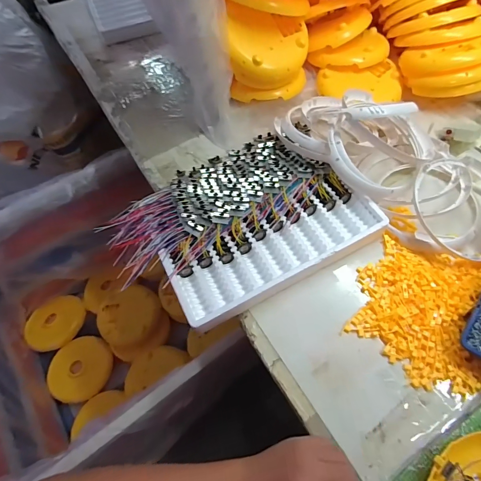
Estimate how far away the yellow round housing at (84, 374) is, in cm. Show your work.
Edge pixels: (80, 336), (80, 403)
Real size ≈ 19.9 cm
Size in pixels = 403 - 336 = 67 px
Focal length ≈ 320 px
Distance from the camera = focal length × real size / size in pixels = 320 × 19.9 / 67 = 95.0 cm
